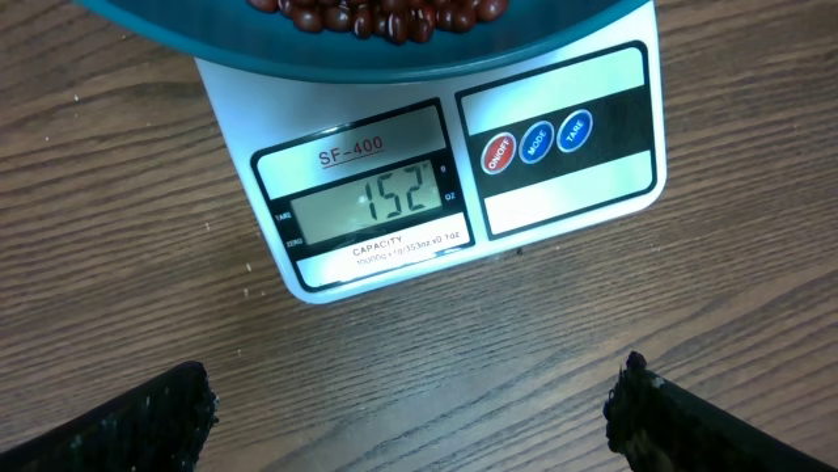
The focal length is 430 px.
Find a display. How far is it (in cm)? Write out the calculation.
Location: (397, 194)
Edge pixels: (298, 223), (435, 182)
Apparent size = sqrt((435 - 298)**2 + (223 - 182)**2) = 143 px
Physical size ~ 5.2 cm
Depth = focal length * physical size / apparent size = 430 * 5.2 / 143 = 15.6 cm
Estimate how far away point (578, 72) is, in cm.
14.7
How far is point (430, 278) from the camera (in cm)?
18.2
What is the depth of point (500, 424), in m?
0.199
